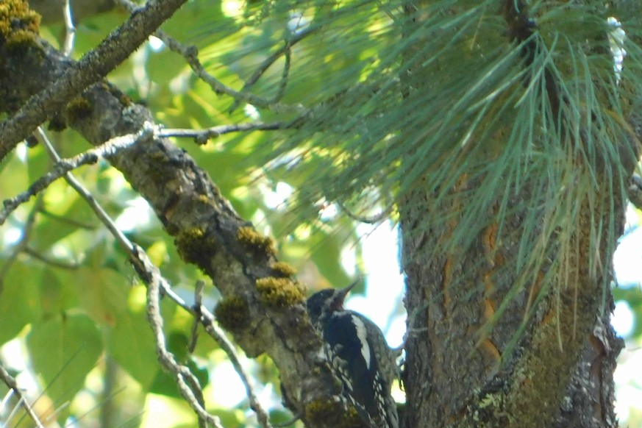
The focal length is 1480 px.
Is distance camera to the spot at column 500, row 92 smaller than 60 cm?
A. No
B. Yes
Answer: A
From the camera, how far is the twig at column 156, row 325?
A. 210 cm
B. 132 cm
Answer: B
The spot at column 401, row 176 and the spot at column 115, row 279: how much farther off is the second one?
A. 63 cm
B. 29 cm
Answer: A
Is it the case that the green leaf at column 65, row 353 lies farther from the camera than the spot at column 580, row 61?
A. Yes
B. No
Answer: A
